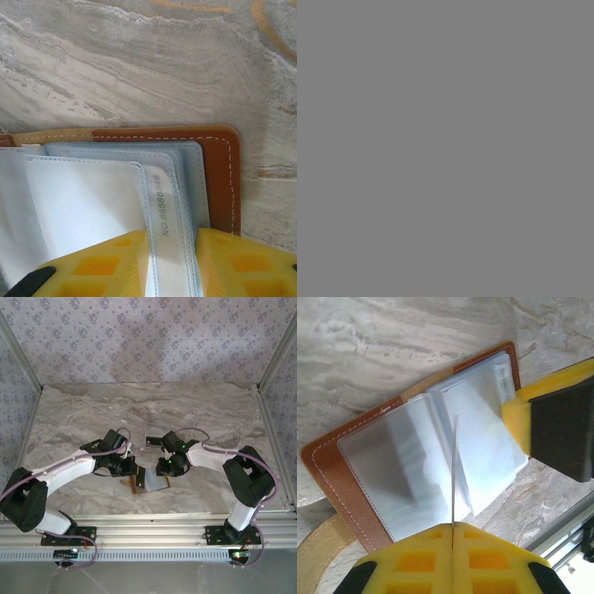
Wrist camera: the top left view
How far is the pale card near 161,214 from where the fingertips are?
That's about 1.5 cm.
